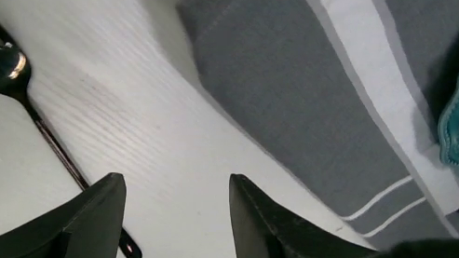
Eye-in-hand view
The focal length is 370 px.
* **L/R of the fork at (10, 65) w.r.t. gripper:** left
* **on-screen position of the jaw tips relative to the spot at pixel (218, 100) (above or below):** below
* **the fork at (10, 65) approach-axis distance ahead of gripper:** 2 inches
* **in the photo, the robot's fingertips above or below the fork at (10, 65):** below
